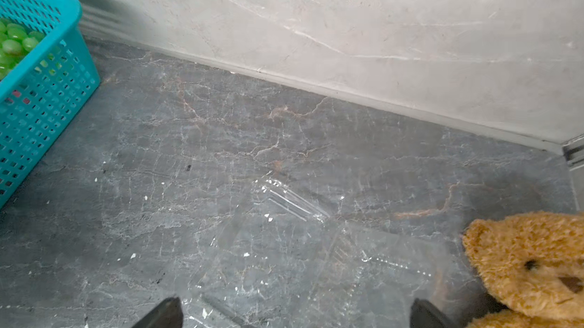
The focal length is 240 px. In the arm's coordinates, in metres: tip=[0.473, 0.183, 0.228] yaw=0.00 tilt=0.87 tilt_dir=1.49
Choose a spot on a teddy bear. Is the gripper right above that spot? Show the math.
Teddy bear: at (558, 266)
Where the gripper would land: (283, 292)
Offset right in the image ≈ 0.286 m
Offset up in the image ≈ 0.028 m
Image right, in the arm's axes = (cos(yaw), sin(yaw)) = (cos(0.00), sin(0.00)) = (1.000, 0.000)
Image up, in the arm's axes = (-sin(yaw), cos(yaw)) = (0.000, 1.000)
Move = offset right × image right + offset up × image up = 0.286 × (1.000, 0.000) + 0.028 × (0.000, 1.000) = (0.286, 0.028) m
Target = tip + move = (0.473, 0.183) + (0.286, 0.028) = (0.759, 0.211) m
Distance to move = √(0.286² + 0.028²) = 0.287 m
Lined up (within 0.02 m)? 0.287 ≥ 0.02, so no
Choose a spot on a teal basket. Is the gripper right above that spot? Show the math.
Teal basket: at (28, 108)
Where the gripper would land: (283, 292)
Offset right in the image ≈ -0.304 m
Offset up in the image ≈ 0.180 m
Image right, in the arm's axes = (cos(yaw), sin(yaw)) = (cos(0.00), sin(0.00)) = (1.000, 0.000)
Image up, in the arm's axes = (-sin(yaw), cos(yaw)) = (0.000, 1.000)
Move = offset right × image right + offset up × image up = -0.304 × (1.000, 0.000) + 0.180 × (0.000, 1.000) = (-0.304, 0.180) m
Target = tip + move = (0.473, 0.183) + (-0.304, 0.180) = (0.169, 0.363) m
Distance to move = √((-0.304)² + 0.180²) = 0.353 m
Lined up (within 0.02 m)? 0.353 ≥ 0.02, so no
